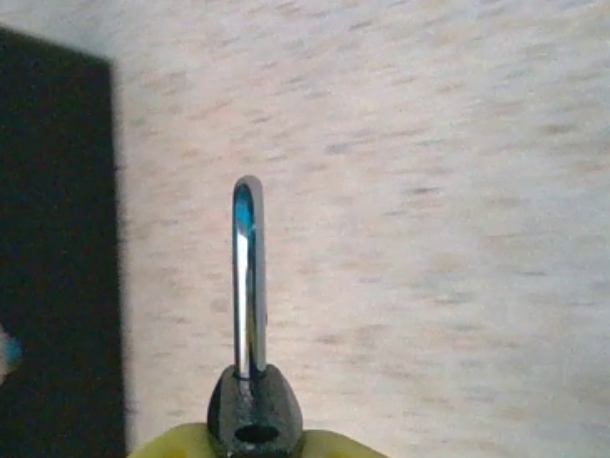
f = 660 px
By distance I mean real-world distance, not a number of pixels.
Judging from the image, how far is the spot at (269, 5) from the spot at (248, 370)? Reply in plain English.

Measured point to point, the spot at (269, 5) and the spot at (248, 370) are 14.2 centimetres apart.

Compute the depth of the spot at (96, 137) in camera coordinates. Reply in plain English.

Judging by eye, the spot at (96, 137) is 24.5 centimetres from the camera.

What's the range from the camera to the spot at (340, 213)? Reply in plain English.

The spot at (340, 213) appears at a camera distance of 17.7 centimetres.

